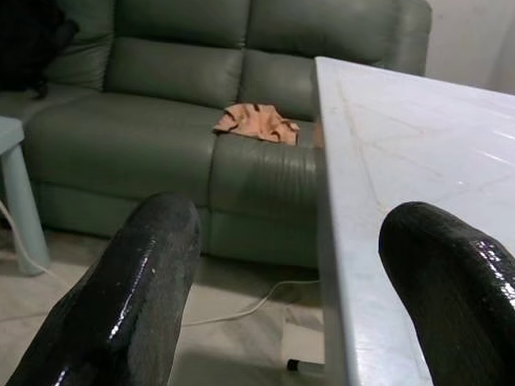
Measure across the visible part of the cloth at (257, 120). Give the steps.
True span ≈ 23.5 cm
Endpoints: (223, 115), (299, 128)
Span in pixels = sqrt((299 - 223)^2 + (128 - 115)^2) = 77 px
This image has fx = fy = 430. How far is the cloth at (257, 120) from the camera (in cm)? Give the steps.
Depth = focal length * true span / span in pixels = 430 * 23.5 / 77 = 131.2 cm
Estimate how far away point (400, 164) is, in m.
0.424
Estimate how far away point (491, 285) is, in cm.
6.6
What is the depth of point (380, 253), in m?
0.110
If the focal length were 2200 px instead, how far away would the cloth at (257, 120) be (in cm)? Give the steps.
Depth = focal length * true span / span in pixels = 2200 * 23.5 / 77 = 671.4 cm
